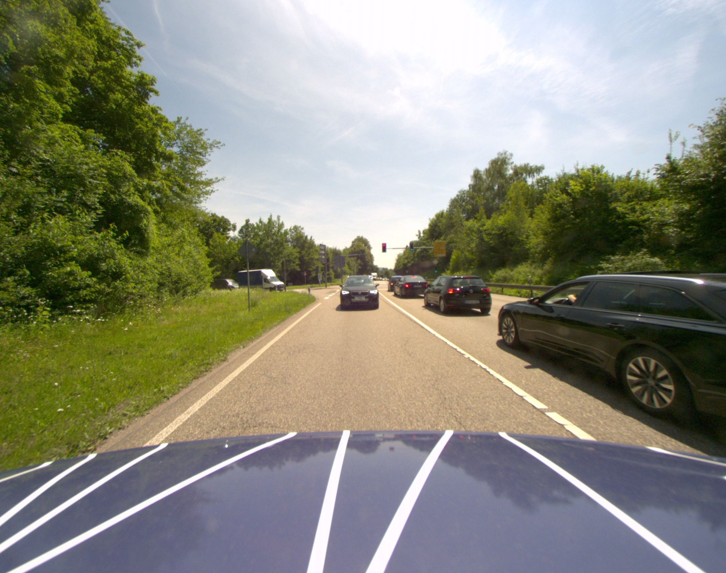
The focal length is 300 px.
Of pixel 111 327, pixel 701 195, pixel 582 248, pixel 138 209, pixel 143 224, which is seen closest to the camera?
pixel 111 327

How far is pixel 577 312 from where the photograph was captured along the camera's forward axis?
5128 millimetres

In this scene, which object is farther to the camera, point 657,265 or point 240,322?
point 657,265

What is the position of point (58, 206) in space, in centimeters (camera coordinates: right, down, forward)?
(-806, -211, 754)

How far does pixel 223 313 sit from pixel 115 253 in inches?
197

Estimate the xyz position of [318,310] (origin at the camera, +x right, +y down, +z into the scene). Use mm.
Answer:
(-2233, 1145, 14718)

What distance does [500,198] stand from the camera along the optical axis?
5061cm

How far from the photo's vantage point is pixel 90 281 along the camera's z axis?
25.8 feet

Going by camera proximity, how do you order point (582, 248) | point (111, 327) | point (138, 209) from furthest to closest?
point (582, 248), point (138, 209), point (111, 327)

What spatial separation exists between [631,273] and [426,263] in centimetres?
5720

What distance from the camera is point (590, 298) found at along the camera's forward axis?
173 inches

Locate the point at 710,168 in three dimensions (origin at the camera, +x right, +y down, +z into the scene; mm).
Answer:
(12390, -4239, 11502)

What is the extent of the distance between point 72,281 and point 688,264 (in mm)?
22104

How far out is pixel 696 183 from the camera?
41.4 feet

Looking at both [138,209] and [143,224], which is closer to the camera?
[138,209]

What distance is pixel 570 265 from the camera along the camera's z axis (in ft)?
66.4

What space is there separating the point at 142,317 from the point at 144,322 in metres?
0.19

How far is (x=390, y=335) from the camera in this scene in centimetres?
855

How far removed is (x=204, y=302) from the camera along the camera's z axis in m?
13.9

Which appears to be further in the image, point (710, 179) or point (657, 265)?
point (657, 265)

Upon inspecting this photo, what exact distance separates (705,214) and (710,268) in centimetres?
212

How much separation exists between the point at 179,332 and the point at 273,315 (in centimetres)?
403

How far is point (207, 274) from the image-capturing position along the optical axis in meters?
17.0
